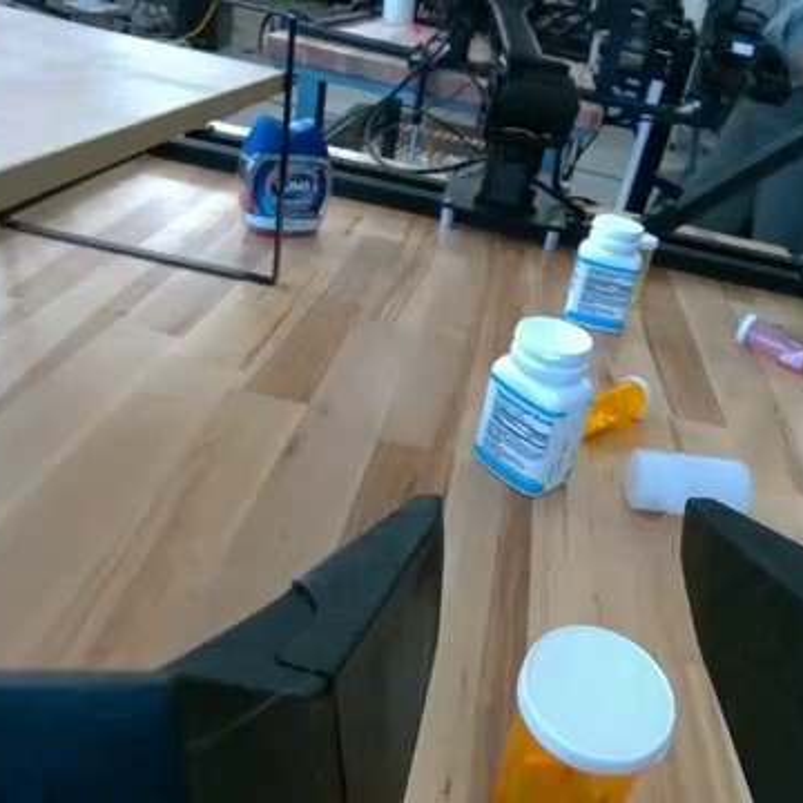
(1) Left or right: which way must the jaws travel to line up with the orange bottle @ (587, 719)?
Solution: Right.
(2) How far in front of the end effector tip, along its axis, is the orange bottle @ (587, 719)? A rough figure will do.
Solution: The orange bottle @ (587, 719): 6 cm.
